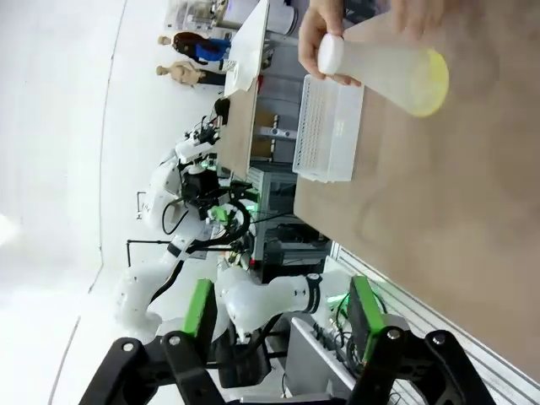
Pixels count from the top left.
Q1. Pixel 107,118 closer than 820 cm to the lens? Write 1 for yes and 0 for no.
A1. 1

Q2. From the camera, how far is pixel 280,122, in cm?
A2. 357.3 cm

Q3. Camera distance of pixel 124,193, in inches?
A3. 148.8 in

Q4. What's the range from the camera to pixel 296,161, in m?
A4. 0.882 m

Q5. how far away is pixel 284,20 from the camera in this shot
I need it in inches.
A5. 121.6 in

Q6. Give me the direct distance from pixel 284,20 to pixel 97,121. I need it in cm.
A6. 262.9 cm

